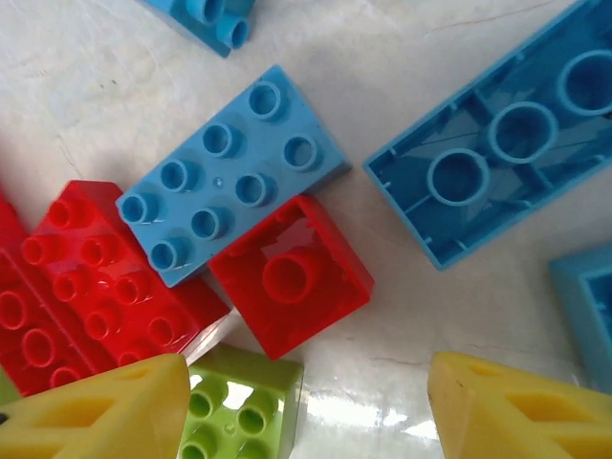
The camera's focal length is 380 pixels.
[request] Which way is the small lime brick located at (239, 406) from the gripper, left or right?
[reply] Left.
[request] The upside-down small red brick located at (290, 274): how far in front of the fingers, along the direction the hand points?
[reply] 1.8 cm.
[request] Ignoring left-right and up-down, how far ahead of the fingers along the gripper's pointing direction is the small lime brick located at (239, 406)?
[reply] 0.6 cm.
